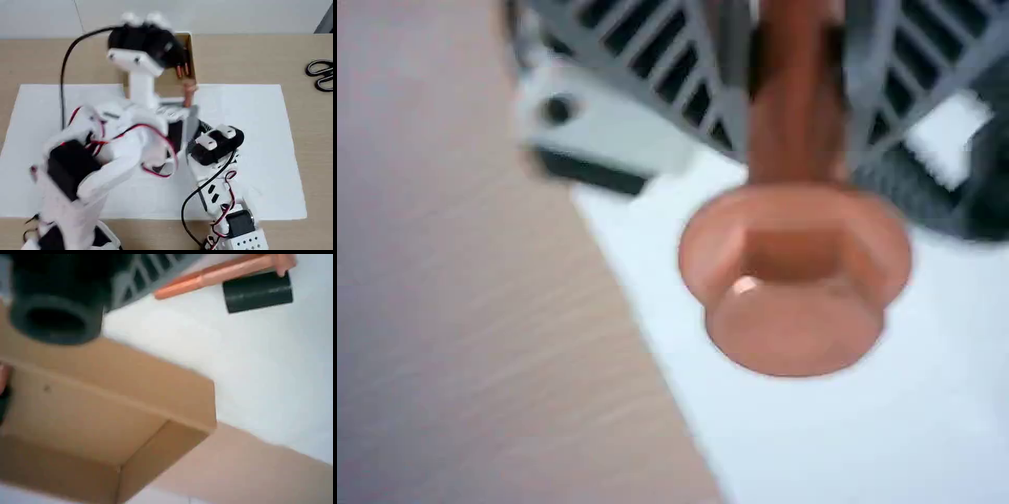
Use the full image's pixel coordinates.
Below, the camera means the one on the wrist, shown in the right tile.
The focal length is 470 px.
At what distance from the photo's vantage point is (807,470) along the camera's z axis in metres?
0.385

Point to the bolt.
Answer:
[793,280]

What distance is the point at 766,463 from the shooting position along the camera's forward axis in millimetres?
376
